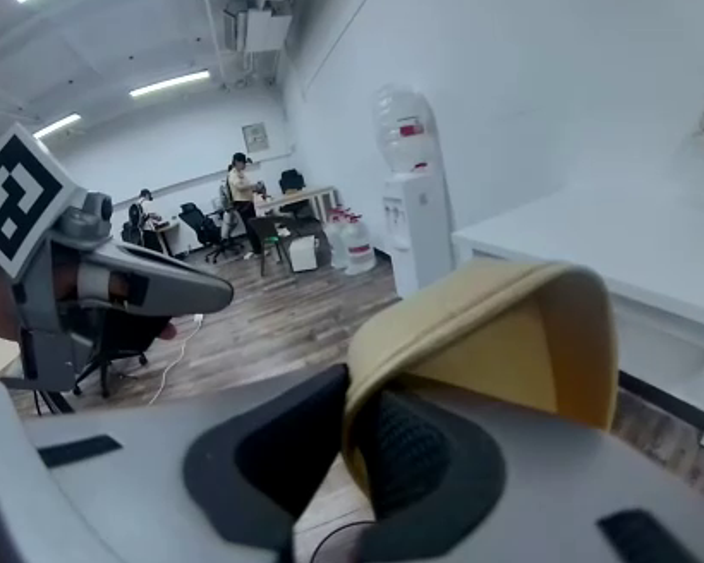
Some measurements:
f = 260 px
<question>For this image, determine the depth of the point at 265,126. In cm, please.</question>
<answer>around 436.5 centimeters</answer>
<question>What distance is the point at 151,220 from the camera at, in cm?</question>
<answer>around 366.5 centimeters</answer>
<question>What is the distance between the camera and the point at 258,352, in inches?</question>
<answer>around 64.5 inches</answer>
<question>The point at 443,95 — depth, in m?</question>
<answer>around 1.074 meters</answer>
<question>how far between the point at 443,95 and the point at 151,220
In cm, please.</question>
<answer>around 465.9 centimeters</answer>
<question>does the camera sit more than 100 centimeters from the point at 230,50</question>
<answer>yep</answer>
